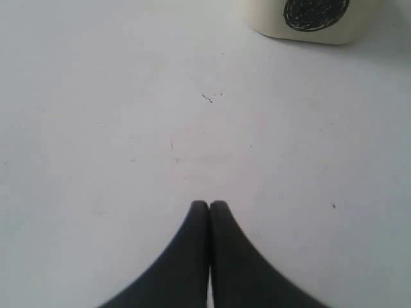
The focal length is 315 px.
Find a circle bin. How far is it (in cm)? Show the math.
Location: (315, 19)
Edge pixels: (248, 22), (371, 22)
Apparent size = 371 - 248 = 123 px
Real size ~ 14.7 cm
Depth = focal length * real size / apparent size = 315 * 14.7 / 123 = 37.6 cm
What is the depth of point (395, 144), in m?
0.310
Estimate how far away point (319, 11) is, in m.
0.352
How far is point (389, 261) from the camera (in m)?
0.234
